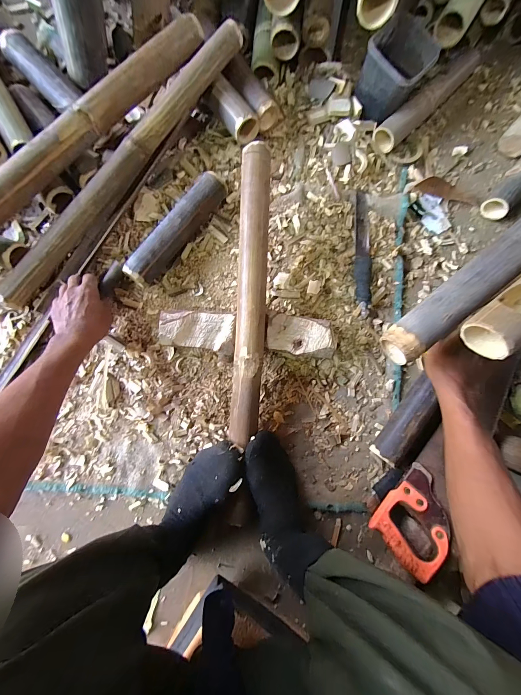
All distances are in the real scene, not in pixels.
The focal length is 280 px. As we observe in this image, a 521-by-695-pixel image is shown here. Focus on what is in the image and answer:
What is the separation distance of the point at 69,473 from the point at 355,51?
3.621ft

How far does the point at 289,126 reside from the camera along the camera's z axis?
61.2 cm

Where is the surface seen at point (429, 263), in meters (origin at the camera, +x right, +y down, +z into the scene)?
(0.366, -0.182, 0.608)

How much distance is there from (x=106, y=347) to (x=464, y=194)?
2.712ft

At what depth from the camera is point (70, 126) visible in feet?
1.537

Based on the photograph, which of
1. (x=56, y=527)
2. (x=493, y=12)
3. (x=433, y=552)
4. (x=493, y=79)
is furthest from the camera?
(x=493, y=79)

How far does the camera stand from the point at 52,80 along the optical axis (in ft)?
1.709

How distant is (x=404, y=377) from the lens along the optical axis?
0.588m

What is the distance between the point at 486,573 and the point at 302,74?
903mm

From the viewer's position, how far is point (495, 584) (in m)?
0.275

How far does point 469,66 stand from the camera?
1.998 feet

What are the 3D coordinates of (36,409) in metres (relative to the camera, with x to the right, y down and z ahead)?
(-0.272, 0.075, 0.341)

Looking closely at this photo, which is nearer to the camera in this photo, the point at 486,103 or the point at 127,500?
the point at 127,500

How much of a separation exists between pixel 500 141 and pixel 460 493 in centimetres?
76.3

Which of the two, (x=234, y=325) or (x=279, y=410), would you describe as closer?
(x=234, y=325)

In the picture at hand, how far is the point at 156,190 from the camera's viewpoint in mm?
580

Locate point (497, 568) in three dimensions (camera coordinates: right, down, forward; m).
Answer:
(0.245, 0.229, 0.290)

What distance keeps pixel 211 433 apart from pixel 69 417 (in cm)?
27.3

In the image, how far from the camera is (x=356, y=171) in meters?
0.600

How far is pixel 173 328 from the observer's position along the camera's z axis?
50.9 cm

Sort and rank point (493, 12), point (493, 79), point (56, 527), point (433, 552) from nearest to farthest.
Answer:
point (433, 552), point (56, 527), point (493, 12), point (493, 79)

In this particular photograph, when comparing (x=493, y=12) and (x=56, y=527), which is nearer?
(x=56, y=527)

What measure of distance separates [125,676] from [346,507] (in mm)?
450
